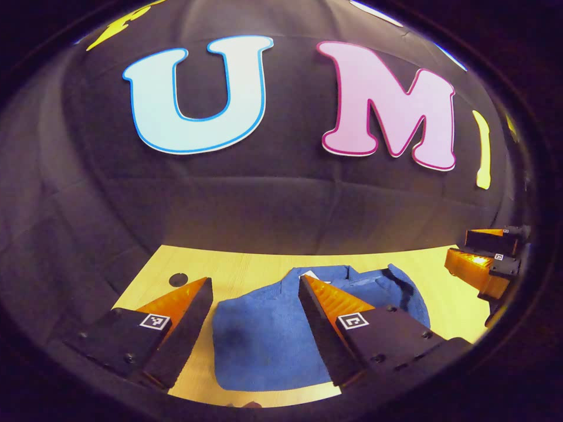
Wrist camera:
Q: ok so the point at (372, 208) and the point at (338, 240), which one is further away from the camera in this shot
A: The point at (338, 240).
Q: I need the actual distance from the point at (151, 298) to the point at (226, 149), not the on-screen one.
A: Approximately 45.1 cm.
Q: What is the distance between the camera and the point at (139, 119)?
A: Approximately 25.4 cm.
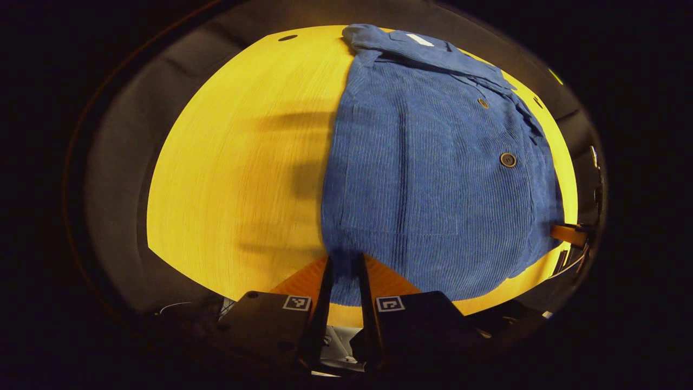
Q: I need the actual distance from the point at (241, 271) to the point at (284, 206), not the on-screen one.
A: Approximately 10.2 cm.
Q: What is the distance between the camera and the point at (284, 206)?
A: Approximately 16.0 cm.
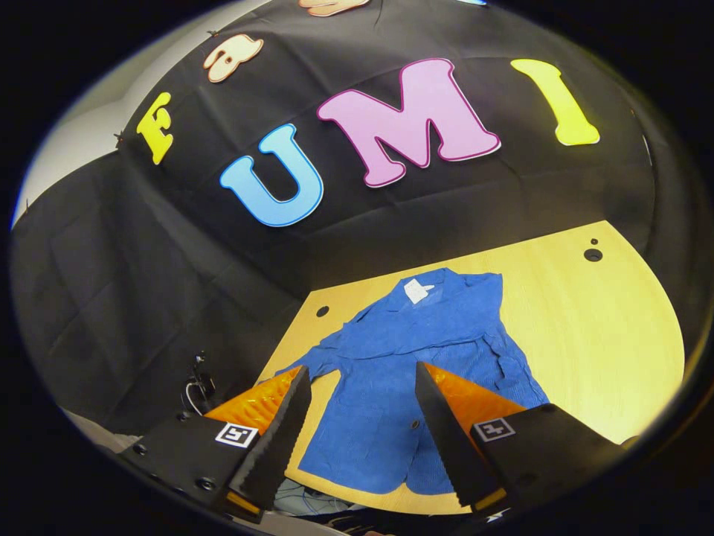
Q: I need the actual distance from the point at (491, 226) to the point at (318, 409), not the on-screen one.
A: Approximately 69.3 cm.
Q: What is the distance between the camera and the point at (395, 370)?
A: Approximately 45.7 cm.
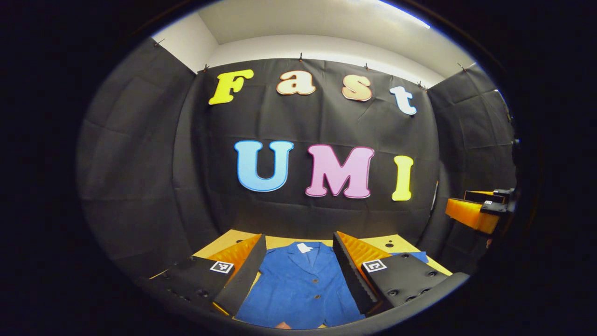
Q: I need the actual distance from the point at (182, 236) to the point at (374, 169), not the on-screen one.
A: Approximately 136.4 cm.
Q: What is the distance between the camera and the point at (374, 169)?
A: Approximately 78.5 cm.
